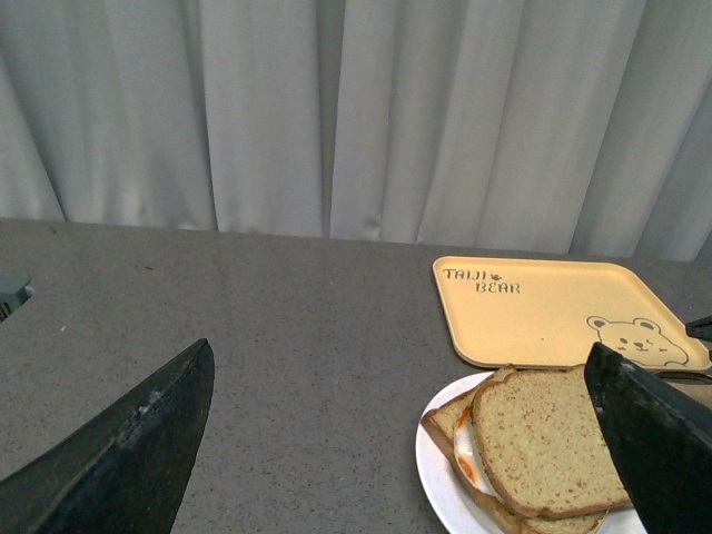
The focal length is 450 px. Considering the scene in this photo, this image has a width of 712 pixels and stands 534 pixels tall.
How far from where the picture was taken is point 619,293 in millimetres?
644

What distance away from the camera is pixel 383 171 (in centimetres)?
66.6

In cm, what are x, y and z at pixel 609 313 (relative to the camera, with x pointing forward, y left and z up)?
(59.9, -34.4, -5.4)

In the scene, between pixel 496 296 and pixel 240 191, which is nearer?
pixel 496 296

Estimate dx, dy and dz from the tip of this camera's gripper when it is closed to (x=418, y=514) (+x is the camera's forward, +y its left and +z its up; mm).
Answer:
(252, -40, -175)

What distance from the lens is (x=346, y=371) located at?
0.483 meters

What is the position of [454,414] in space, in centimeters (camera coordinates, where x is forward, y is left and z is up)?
(38.5, -8.6, -12.2)

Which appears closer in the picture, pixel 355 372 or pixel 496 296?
pixel 355 372

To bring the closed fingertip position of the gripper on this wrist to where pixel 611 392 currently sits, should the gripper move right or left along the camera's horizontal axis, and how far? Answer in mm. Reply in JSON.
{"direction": "right", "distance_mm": 42}

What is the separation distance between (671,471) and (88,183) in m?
0.813

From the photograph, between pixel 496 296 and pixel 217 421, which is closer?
pixel 217 421

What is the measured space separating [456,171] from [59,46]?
22.56 inches

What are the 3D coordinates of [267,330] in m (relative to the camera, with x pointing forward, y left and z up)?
(0.532, 0.105, -0.069)

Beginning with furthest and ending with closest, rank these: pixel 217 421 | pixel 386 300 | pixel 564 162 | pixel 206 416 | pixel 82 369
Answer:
1. pixel 564 162
2. pixel 386 300
3. pixel 82 369
4. pixel 217 421
5. pixel 206 416

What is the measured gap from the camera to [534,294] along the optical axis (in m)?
0.627

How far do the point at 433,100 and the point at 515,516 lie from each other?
1.656 ft

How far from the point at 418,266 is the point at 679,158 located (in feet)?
1.386

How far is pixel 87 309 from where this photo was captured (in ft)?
1.801

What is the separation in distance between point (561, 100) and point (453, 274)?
279 mm

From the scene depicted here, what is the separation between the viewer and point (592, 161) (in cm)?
64.7

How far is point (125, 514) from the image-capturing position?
0.068 m

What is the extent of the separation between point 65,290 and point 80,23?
350 millimetres

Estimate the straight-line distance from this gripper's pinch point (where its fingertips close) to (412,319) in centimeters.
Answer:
47.1

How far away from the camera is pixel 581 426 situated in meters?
0.359

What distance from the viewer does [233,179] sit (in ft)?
2.247

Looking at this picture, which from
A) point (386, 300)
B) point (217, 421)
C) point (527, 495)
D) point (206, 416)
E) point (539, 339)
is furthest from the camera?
point (386, 300)

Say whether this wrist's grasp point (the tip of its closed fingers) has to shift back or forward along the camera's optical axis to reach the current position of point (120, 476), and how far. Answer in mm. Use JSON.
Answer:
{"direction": "back", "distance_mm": 36}
